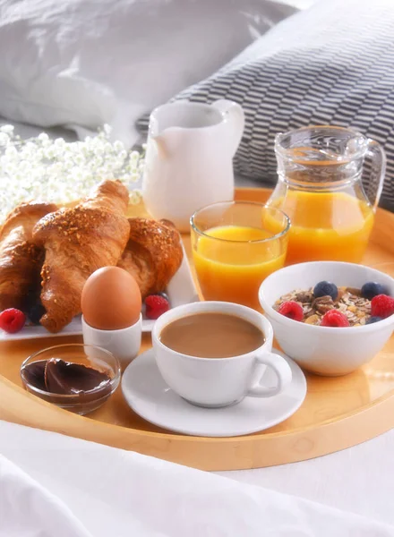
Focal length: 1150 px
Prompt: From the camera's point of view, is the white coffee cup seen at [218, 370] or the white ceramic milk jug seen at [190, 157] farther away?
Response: the white ceramic milk jug

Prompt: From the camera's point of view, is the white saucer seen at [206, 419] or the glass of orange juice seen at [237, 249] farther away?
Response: the glass of orange juice

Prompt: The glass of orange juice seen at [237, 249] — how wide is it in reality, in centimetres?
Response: 9.1 cm

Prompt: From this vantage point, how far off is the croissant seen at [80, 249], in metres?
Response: 1.028 m

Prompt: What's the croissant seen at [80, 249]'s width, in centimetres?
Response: 7.9 cm

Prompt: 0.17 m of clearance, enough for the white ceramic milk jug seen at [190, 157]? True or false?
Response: true

